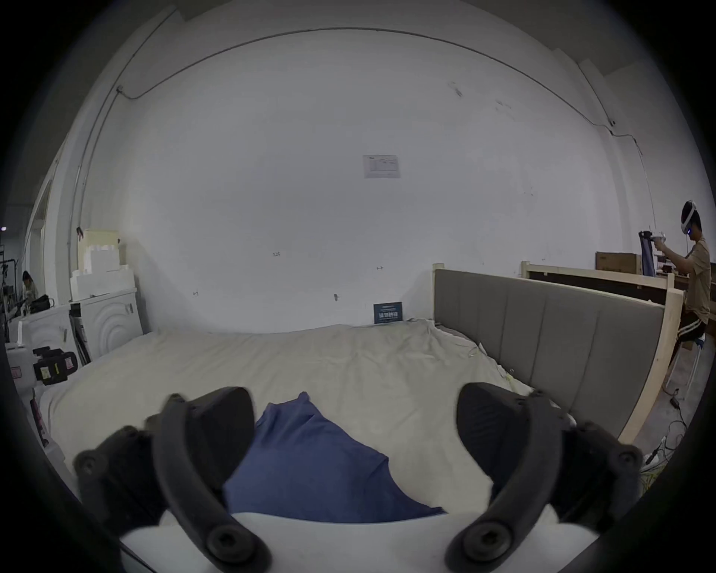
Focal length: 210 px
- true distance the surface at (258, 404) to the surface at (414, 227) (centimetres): 118.3
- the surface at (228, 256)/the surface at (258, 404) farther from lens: surface at (228, 256)
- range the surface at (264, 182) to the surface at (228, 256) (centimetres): 51.2
